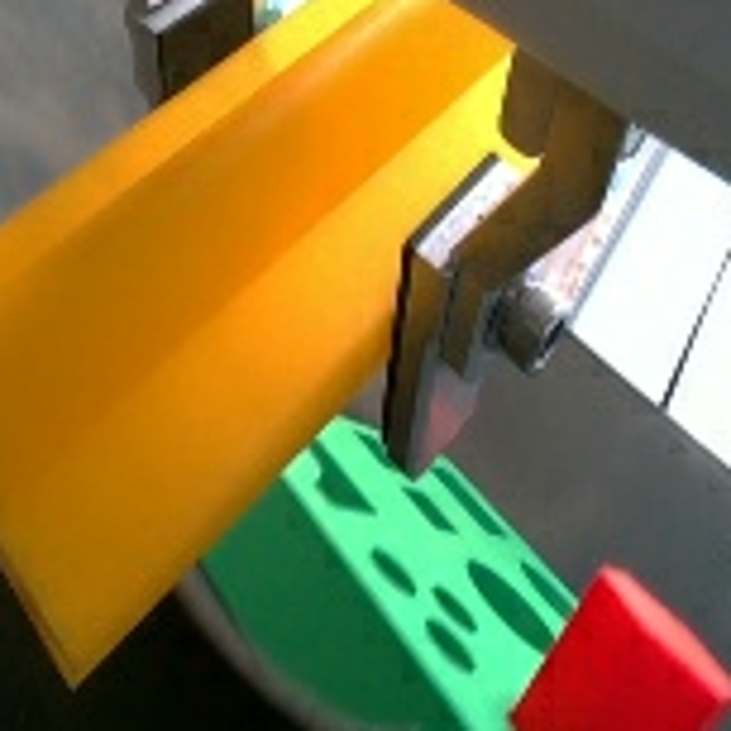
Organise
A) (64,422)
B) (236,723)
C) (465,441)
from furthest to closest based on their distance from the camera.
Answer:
(465,441)
(236,723)
(64,422)

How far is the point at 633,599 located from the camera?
250mm

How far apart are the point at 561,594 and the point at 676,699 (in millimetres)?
211

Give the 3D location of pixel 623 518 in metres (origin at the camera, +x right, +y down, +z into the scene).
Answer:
(0.181, 0.083, 0.548)

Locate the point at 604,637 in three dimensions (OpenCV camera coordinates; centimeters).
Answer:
(7.4, 6.5, 23.9)

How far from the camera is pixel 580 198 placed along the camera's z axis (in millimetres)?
95

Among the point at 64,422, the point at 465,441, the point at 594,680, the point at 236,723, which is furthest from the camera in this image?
the point at 465,441

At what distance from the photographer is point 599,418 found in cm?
56.9

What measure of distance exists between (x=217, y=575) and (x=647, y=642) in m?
0.163

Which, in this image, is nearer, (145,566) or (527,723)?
(145,566)

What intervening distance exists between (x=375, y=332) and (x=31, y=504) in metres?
0.055

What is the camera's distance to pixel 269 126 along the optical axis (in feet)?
0.381

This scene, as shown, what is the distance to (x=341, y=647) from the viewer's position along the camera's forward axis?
26.4cm

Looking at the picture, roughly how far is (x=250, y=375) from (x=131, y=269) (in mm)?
20

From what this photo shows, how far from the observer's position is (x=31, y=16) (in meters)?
0.421

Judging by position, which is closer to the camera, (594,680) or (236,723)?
(236,723)

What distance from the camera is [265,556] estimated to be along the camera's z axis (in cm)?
29.0

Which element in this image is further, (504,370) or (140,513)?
(504,370)

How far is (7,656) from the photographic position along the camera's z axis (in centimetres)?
19.0

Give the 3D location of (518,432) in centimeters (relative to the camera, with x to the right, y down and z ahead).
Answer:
(11.4, 3.9, 58.3)

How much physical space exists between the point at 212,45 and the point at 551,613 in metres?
0.317

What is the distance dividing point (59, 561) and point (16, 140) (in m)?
0.355

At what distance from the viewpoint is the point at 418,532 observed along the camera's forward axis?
1.137ft
